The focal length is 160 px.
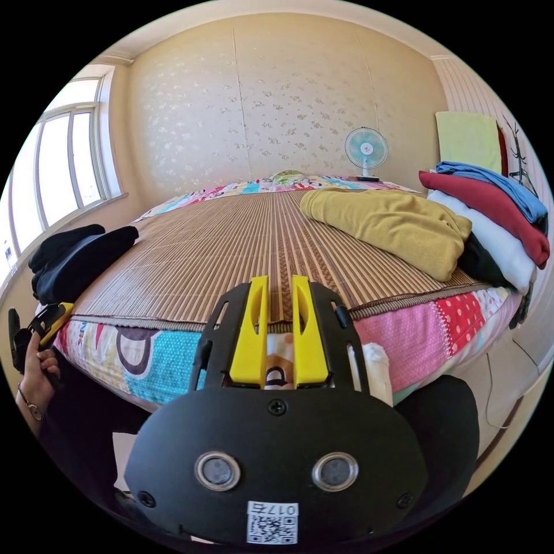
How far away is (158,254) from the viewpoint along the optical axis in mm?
315

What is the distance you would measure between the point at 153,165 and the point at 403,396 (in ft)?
7.772

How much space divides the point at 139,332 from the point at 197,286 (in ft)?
0.321

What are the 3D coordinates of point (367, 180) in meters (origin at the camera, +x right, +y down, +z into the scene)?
(0.796, -0.915, 1.143)

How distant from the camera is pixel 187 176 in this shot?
1377 mm

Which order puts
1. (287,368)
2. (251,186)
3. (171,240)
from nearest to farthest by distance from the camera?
(287,368) < (171,240) < (251,186)

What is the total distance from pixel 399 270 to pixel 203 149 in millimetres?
1933

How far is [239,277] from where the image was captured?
21.9 centimetres

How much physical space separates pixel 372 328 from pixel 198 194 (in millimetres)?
1619

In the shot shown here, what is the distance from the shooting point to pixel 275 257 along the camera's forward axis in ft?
0.842

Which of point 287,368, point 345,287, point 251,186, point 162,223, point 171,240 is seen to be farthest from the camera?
point 251,186

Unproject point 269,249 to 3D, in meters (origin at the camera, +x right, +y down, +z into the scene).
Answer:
(-0.015, -0.059, 0.279)

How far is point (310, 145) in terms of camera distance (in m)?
1.251

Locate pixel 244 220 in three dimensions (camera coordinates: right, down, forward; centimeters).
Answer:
(-9.8, -18.2, 44.2)

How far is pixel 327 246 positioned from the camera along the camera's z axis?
27.0 centimetres

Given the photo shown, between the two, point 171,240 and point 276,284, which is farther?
point 171,240

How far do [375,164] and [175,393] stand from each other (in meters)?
1.847

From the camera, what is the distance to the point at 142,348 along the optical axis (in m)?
0.136

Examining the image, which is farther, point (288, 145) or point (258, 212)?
point (288, 145)

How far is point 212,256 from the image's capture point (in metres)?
0.277

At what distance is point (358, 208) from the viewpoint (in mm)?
258

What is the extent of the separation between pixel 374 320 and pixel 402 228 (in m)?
0.157
